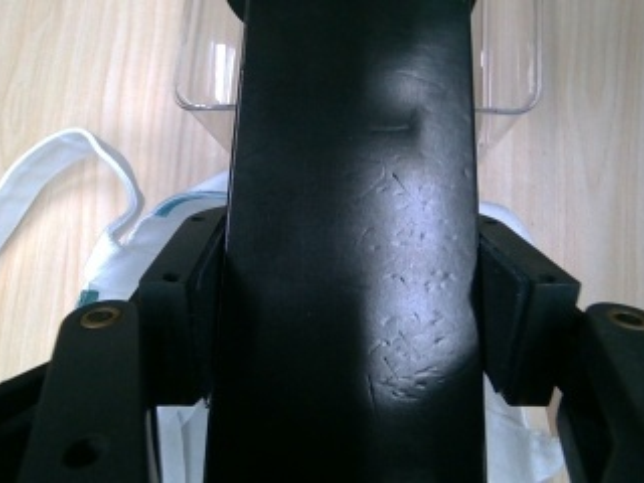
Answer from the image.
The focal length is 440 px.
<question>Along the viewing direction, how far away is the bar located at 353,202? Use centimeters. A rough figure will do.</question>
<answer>Looks like 9 centimeters.</answer>
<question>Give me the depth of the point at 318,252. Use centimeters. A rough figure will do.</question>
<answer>The point at 318,252 sits about 9 centimeters away.</answer>
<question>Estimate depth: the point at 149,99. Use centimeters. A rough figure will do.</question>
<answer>Its depth is about 28 centimeters.</answer>
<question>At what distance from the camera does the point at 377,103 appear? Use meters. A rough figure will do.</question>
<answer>0.10 meters or so.</answer>
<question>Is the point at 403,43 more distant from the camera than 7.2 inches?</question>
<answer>No</answer>
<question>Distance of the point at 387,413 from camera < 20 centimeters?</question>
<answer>Yes</answer>
